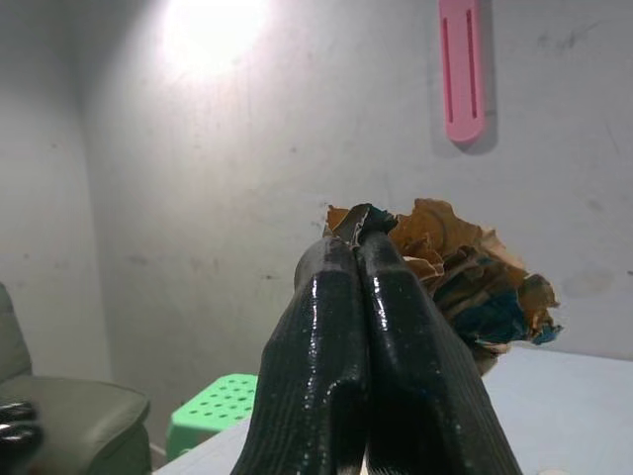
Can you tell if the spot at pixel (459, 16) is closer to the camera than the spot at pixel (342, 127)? yes
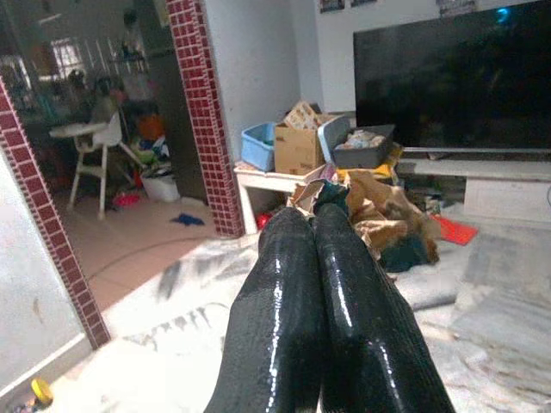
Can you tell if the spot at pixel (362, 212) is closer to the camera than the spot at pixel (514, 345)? yes
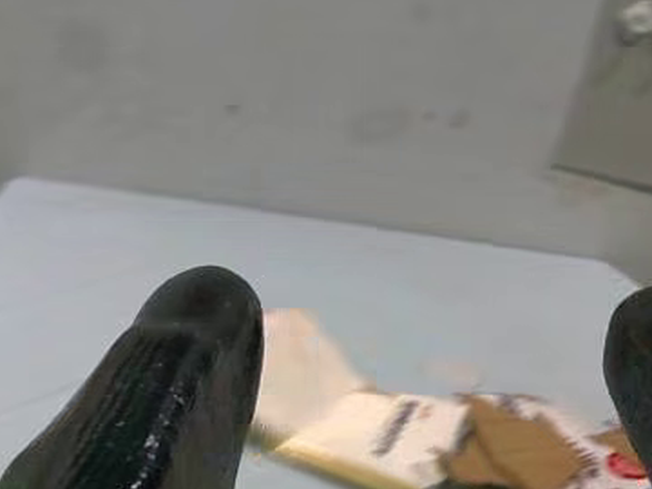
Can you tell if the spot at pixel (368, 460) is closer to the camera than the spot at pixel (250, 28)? yes
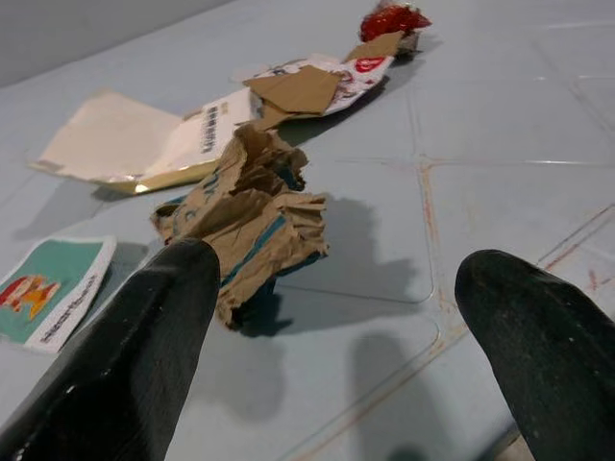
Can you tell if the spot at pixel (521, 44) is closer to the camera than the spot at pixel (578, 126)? no
